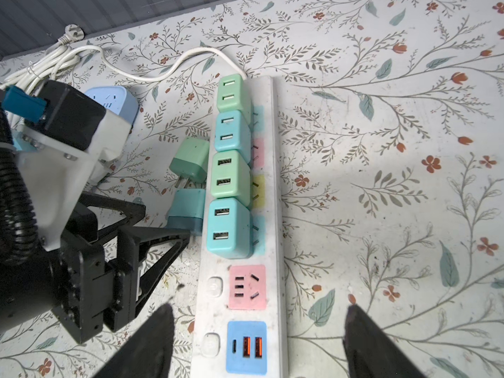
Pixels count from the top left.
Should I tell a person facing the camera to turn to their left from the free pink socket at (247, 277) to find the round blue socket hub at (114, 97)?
no

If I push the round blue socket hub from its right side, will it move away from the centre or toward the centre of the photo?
away from the centre

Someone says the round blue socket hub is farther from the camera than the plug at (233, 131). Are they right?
yes

